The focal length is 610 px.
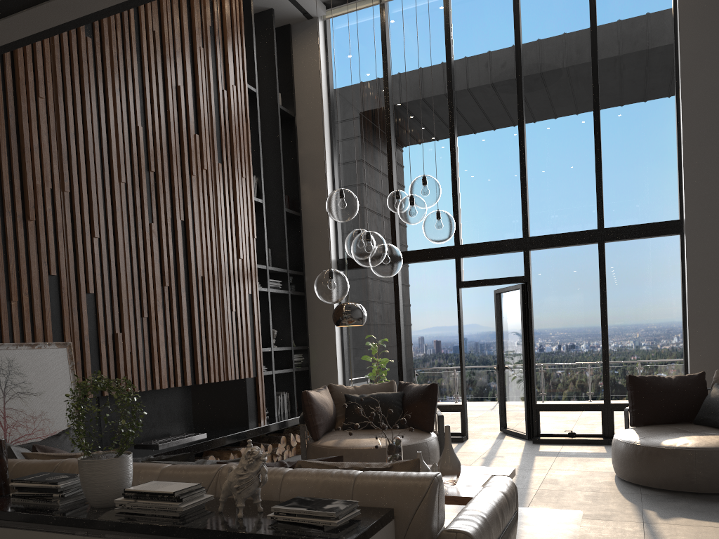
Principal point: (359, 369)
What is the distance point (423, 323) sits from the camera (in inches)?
323

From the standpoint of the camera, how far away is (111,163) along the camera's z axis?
5.19 metres

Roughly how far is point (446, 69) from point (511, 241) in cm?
242

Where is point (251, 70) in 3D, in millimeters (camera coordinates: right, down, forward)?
(-1331, -3695, 7591)

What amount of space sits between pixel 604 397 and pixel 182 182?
5261mm

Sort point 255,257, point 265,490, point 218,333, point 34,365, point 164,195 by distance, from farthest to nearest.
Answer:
1. point 255,257
2. point 218,333
3. point 164,195
4. point 34,365
5. point 265,490

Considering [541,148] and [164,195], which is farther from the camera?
[541,148]

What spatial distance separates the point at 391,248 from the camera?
13.9 feet

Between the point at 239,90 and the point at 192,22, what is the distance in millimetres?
863

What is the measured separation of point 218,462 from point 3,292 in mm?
2486

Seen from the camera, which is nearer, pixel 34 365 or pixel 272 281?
pixel 34 365

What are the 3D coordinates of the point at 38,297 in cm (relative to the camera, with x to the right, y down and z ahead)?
(-235, -53, 449)

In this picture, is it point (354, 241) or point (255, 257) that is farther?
point (255, 257)

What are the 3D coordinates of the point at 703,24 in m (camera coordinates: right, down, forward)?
(3.64, -3.65, 6.50)

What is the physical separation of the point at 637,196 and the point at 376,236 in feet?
14.9

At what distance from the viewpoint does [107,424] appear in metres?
5.65

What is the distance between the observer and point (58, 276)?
4683 mm

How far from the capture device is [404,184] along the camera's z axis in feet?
26.9

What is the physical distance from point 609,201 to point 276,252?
165 inches

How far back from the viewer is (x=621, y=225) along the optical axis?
7.18 metres

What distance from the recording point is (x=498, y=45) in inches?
300

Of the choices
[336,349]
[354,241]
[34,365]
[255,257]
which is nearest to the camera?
[354,241]

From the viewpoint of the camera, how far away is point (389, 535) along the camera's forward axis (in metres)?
2.25
